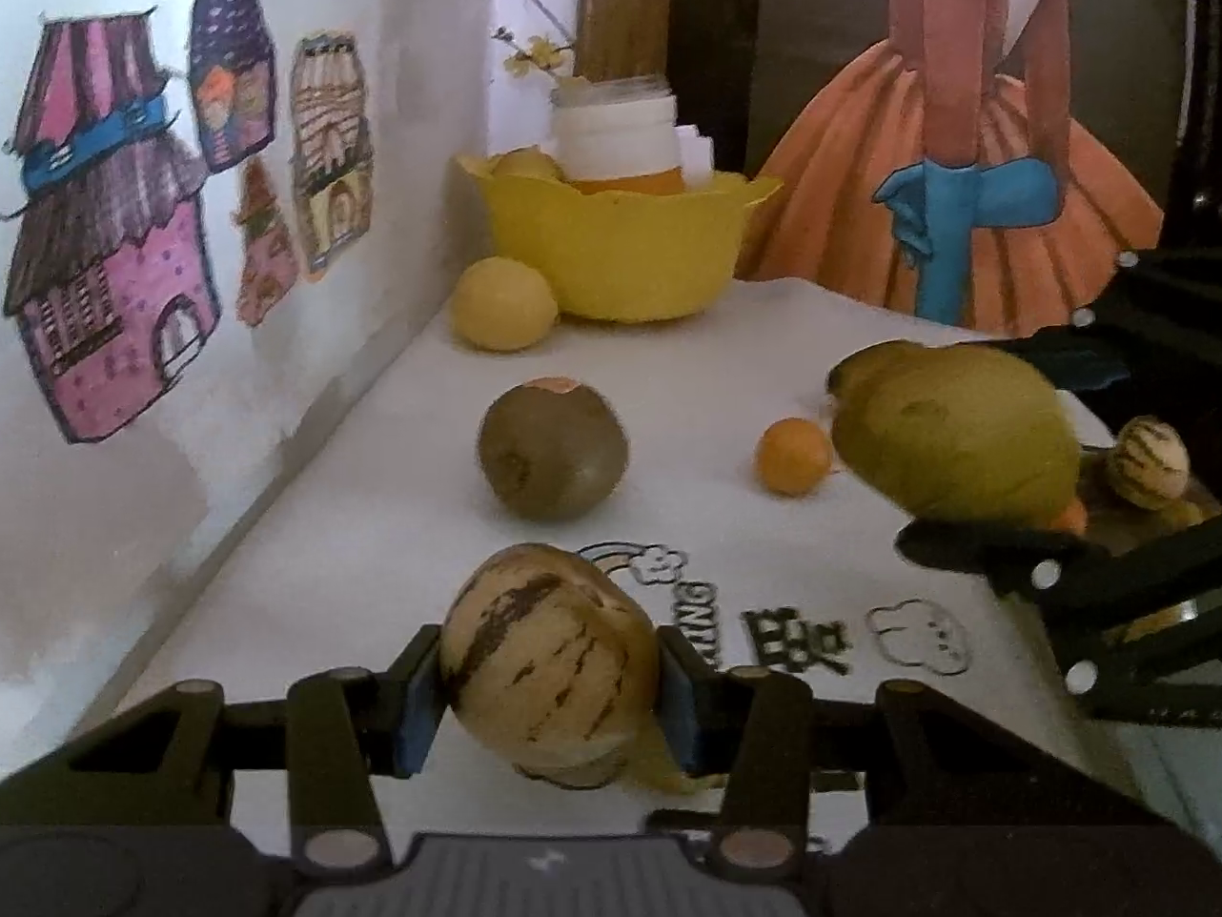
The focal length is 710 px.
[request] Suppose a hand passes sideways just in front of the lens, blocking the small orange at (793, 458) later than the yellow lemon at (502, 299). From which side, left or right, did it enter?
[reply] left
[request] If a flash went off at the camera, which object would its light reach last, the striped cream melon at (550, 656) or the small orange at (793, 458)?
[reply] the small orange
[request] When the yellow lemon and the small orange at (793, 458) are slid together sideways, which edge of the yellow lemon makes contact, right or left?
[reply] right
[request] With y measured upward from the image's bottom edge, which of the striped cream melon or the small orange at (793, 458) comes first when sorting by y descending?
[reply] the small orange
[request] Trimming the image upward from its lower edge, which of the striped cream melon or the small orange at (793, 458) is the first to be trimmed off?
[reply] the striped cream melon
